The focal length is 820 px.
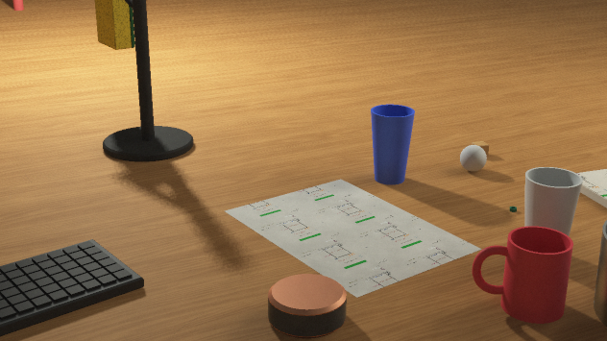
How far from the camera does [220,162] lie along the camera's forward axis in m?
1.343

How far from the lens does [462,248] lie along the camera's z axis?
1.056m

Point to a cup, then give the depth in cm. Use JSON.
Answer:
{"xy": [551, 199], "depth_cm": 97.4}

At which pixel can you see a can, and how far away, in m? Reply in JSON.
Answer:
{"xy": [306, 305], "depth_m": 0.856}

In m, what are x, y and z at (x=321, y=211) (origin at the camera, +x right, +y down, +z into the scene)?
(0.025, 0.059, 1.163)

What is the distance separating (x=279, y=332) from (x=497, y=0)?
2241 millimetres

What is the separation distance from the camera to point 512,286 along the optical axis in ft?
2.921

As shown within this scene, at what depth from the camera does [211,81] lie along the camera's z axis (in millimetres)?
1809

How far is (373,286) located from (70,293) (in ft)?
1.119

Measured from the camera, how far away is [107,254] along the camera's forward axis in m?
1.011

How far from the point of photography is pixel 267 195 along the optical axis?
121.7 centimetres

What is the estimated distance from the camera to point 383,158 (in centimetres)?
124.1

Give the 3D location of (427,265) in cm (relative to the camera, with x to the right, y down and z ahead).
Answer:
(15.5, 11.8, 101.2)

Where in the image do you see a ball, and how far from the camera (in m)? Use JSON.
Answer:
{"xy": [473, 158], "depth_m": 1.287}

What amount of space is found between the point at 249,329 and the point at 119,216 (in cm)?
34.9

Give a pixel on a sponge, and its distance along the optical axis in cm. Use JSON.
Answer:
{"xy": [113, 15], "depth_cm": 142.2}

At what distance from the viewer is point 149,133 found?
1392mm
